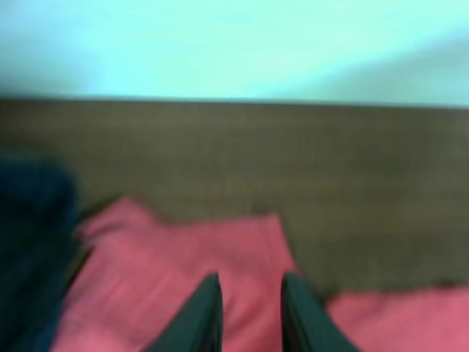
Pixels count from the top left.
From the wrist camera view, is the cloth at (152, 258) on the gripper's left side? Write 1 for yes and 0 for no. 1
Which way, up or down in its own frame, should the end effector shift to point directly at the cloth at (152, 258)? down
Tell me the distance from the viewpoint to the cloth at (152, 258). around 27.7 cm
